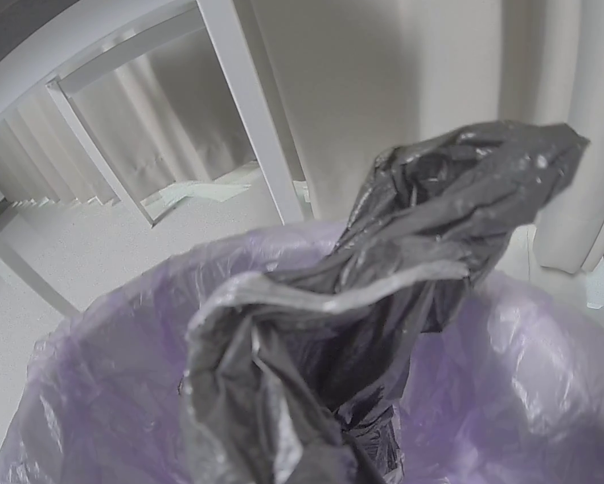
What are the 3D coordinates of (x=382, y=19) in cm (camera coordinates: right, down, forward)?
(8.9, -26.3, 29.7)

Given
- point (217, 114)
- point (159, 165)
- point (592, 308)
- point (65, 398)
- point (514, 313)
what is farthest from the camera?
point (159, 165)

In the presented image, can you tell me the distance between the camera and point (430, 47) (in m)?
0.277

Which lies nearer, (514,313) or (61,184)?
(514,313)

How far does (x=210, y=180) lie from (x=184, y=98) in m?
0.194

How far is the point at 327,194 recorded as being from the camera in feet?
1.453

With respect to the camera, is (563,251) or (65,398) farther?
(563,251)

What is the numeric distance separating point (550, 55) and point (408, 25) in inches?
6.29

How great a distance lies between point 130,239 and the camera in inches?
26.78

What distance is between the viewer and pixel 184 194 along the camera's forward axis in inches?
30.18

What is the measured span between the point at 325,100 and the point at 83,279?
2.189 feet

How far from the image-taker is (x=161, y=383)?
130 mm

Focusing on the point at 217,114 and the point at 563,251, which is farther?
the point at 217,114

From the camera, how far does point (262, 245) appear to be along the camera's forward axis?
118 millimetres

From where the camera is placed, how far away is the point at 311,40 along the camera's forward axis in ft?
1.006

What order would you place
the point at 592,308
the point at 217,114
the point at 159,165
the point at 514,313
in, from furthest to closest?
the point at 159,165
the point at 217,114
the point at 592,308
the point at 514,313

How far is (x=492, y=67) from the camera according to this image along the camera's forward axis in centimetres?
22.8

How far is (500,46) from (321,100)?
209 millimetres

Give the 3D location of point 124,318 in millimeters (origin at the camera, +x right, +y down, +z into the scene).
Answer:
(-82, 33, 121)

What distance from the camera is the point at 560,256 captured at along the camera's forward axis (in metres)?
0.280

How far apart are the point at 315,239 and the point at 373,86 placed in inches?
12.69

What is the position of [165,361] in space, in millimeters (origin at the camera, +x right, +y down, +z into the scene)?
(-68, 57, 130)

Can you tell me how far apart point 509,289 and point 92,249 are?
2.987ft
